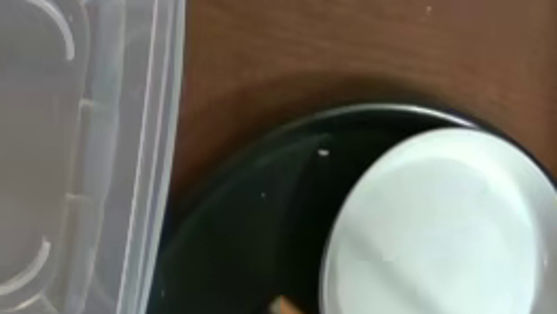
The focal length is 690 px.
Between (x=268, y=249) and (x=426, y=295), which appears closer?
(x=268, y=249)

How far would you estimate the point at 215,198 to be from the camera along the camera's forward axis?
0.366 metres

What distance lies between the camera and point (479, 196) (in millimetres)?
446

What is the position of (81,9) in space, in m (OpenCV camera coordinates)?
(-0.099, -0.073, 0.347)

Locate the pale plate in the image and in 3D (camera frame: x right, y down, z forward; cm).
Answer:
[447, 281], at (10.3, 7.7, 43.0)

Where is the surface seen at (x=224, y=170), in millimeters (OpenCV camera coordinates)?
(-29, 8, 367)

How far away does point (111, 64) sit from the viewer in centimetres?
34.2

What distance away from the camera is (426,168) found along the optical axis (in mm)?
428

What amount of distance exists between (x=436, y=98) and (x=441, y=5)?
60mm

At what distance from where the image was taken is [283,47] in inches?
15.93

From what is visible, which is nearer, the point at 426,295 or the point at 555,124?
the point at 426,295

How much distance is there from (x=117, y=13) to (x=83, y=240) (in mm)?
114

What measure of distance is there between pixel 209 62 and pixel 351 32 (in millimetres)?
95

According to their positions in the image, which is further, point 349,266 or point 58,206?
point 349,266

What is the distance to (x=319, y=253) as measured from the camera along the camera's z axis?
0.394 metres

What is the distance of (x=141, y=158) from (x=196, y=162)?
11.7 cm

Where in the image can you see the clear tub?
(130, 172)

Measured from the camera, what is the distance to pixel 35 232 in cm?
32.2

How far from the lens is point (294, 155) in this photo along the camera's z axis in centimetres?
39.3
